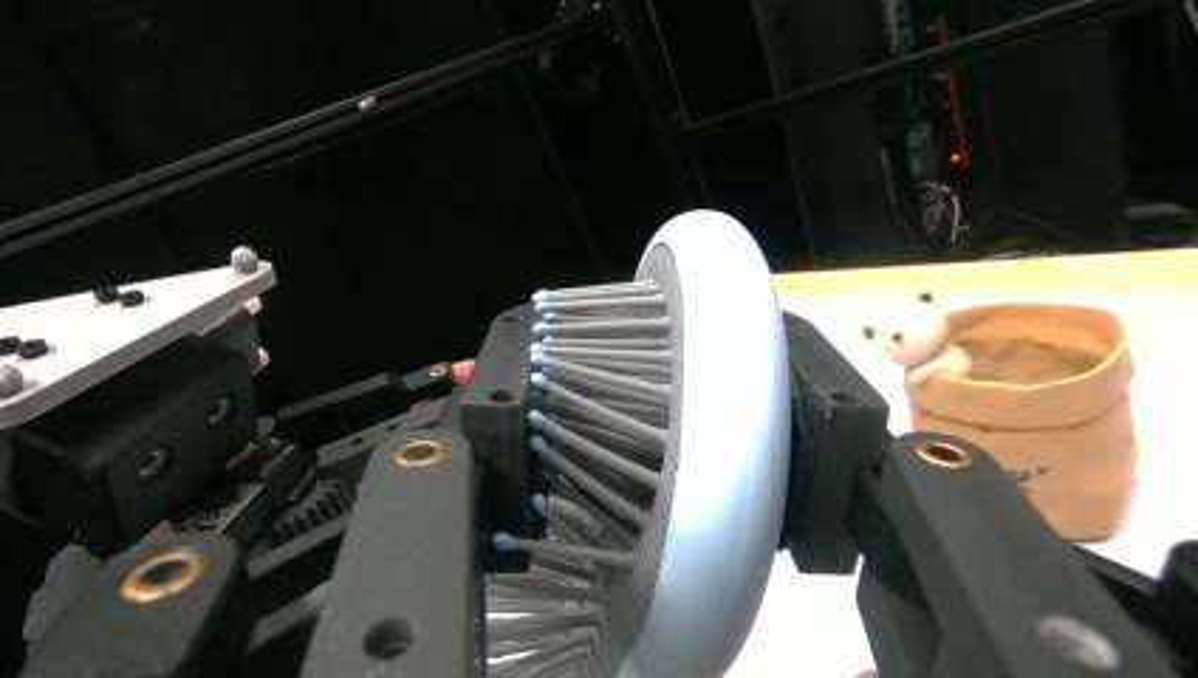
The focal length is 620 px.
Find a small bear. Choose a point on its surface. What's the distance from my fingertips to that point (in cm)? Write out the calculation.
Where the fingertips would meet: at (646, 374), depth ≈ 11.2 cm
Small bear: at (916, 346), depth ≈ 23.7 cm
Ahead = object depth - fingertip depth = 23.7 - 11.2 = 12.5 cm
Right of the fingertips ≈ 11.5 cm
Down from the fingertips ≈ -0.4 cm
Straight-line distance = sqrt(ahead^2 + right^2 + down^2) = sqrt(12.5^2 + 11.5^2 + (-0.4)^2) = 17.0 cm
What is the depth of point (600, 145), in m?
1.498
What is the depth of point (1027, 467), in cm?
22.8
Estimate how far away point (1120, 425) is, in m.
0.221
